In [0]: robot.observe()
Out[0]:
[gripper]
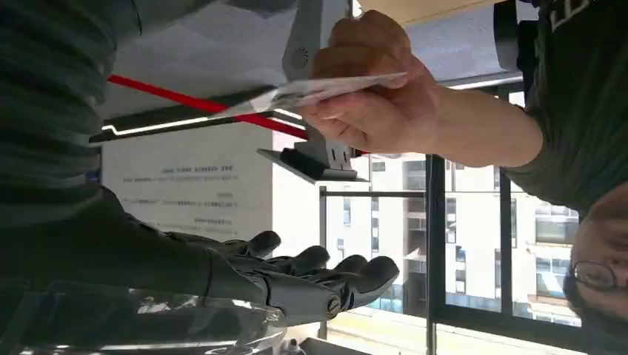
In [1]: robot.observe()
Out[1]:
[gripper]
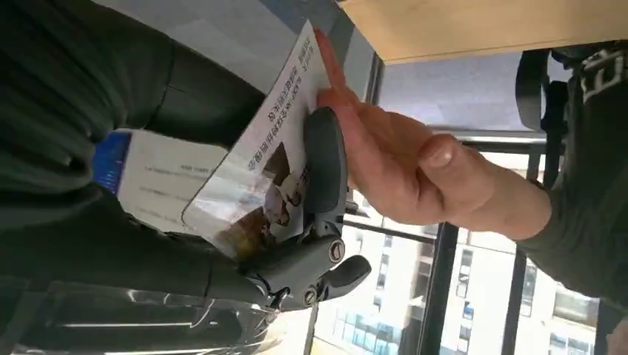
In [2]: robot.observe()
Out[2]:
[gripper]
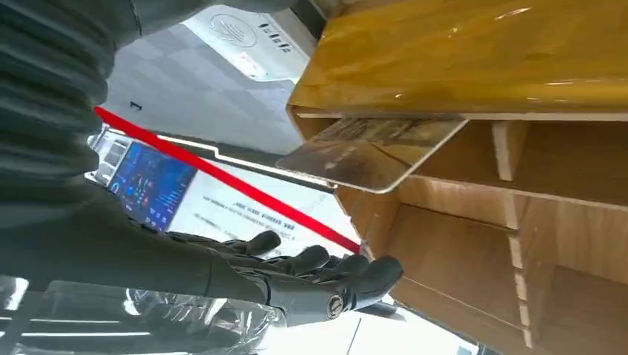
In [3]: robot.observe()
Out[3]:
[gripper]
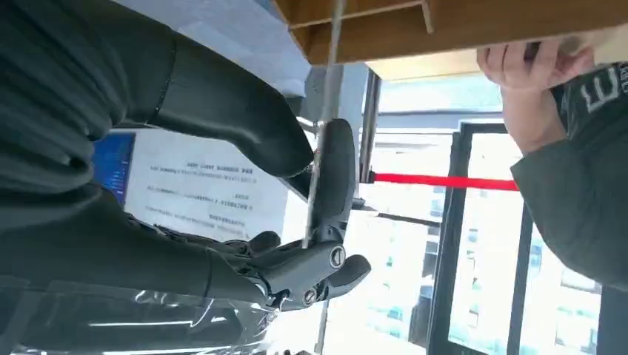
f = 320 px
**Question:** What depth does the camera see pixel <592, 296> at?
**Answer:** 268 cm

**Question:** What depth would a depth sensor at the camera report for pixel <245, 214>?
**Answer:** 340 cm

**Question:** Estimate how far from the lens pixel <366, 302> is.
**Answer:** 380 cm

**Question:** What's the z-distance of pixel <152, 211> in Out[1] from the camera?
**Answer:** 416 cm

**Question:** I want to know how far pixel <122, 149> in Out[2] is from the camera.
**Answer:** 494 cm

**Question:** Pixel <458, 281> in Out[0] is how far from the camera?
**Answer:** 325 cm

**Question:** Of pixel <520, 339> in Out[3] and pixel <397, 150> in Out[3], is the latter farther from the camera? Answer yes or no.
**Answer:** yes

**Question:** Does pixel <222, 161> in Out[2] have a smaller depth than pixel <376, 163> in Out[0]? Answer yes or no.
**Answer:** no

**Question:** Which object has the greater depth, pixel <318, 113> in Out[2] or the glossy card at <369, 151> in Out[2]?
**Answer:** pixel <318, 113> in Out[2]

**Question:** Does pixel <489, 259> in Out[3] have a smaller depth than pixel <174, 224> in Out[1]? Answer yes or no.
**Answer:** yes

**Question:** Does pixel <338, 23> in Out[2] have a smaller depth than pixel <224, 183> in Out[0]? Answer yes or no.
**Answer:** yes

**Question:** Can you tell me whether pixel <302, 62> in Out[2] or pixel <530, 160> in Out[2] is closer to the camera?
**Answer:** pixel <530, 160> in Out[2]

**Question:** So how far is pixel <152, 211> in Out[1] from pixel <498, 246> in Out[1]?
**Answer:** 403 cm

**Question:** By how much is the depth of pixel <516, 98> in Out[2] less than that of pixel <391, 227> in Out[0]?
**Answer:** 362 cm

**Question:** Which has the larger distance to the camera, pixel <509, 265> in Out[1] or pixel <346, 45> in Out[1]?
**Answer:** pixel <509, 265> in Out[1]

